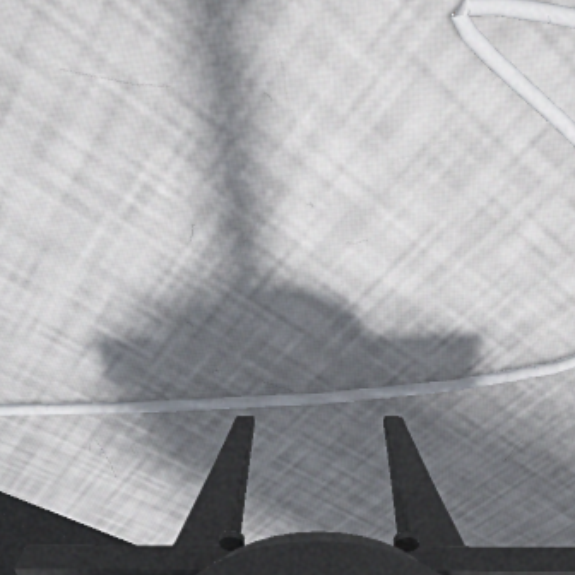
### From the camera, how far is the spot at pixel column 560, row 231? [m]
0.152 meters

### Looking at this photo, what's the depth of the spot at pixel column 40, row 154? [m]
0.147 meters

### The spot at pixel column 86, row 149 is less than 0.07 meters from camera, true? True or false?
False

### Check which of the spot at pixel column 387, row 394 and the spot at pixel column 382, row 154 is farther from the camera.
The spot at pixel column 387, row 394

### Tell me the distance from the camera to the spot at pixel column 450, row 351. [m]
0.178 meters

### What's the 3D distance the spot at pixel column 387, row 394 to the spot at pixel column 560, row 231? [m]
0.085 meters

